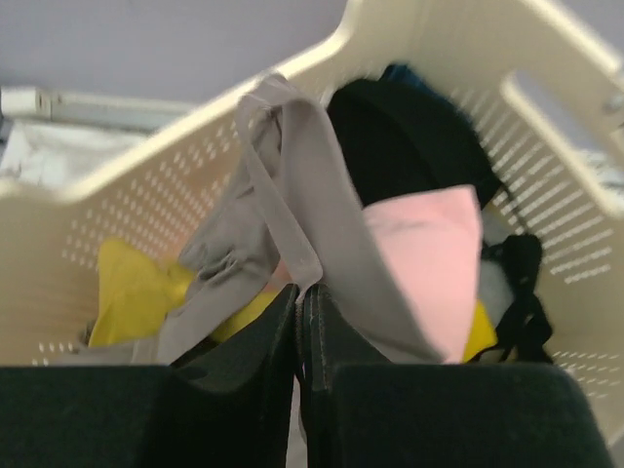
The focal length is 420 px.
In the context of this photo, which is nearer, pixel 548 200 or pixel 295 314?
pixel 295 314

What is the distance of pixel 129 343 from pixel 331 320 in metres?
0.151

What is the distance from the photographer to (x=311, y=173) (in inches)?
6.42

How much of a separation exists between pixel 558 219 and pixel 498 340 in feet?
0.318

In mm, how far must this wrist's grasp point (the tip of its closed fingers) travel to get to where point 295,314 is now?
27

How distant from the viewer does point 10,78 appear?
1.442 feet

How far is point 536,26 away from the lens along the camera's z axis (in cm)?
23.2

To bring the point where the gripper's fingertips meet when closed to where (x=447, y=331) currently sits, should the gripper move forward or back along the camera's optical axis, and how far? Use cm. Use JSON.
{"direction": "forward", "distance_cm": 9.7}

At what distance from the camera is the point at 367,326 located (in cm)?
16.0

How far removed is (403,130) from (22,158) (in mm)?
378

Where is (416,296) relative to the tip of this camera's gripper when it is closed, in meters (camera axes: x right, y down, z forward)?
(0.064, 0.016, 0.096)

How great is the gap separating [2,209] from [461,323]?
25.5 cm

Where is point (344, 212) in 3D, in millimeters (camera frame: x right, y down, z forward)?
(12, -8, 156)

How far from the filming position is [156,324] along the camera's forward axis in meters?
0.218

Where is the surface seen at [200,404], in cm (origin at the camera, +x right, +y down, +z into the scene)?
(-1.1, 1.7, 4.2)

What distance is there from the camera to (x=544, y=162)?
28.0 centimetres

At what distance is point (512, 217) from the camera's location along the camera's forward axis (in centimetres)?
32.6

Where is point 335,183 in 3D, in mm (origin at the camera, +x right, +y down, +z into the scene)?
(9, -19, 158)

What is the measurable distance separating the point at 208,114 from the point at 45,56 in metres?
0.253

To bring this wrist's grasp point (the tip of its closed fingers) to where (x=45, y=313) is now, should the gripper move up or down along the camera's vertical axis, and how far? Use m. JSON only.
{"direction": "down", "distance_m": 0.028}

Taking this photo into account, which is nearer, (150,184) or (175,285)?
(175,285)

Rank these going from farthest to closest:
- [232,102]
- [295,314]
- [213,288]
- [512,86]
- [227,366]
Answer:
[512,86], [232,102], [213,288], [295,314], [227,366]

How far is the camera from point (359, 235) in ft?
0.504

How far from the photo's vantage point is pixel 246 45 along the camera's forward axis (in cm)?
34.5

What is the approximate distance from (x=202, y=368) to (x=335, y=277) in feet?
0.283

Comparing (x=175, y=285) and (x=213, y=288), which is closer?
(x=213, y=288)

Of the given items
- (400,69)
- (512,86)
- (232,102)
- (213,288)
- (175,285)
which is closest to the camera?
(213,288)
